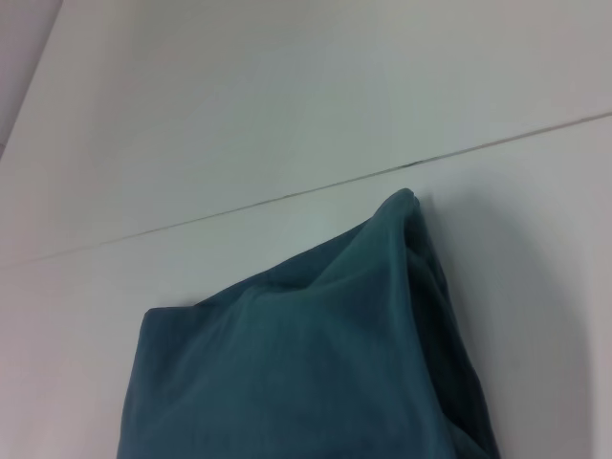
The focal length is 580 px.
> Tell me the distance from the viewpoint to the spot at (455, 393). Answer in a sentence.
In camera coordinates, the spot at (455, 393) has a depth of 30.7 cm.
> farther from camera: the spot at (595, 21) or the spot at (309, 32)? Answer in a sentence.
Of the two, the spot at (595, 21) and the spot at (309, 32), the farther is the spot at (309, 32).
> How far away from the viewer does the spot at (252, 217) sit? Answer in a sentence.
From the look of it, the spot at (252, 217) is 49.7 cm from the camera.
> How far apart, point to point, are the spot at (518, 56) and the spot at (491, 88)? Answer in a sentence.
The distance separating the spot at (518, 56) and the spot at (491, 88) is roughly 2.8 cm.
> the depth at the spot at (518, 56)? Answer in a sentence.
The camera is separated from the spot at (518, 56) by 40.7 cm.
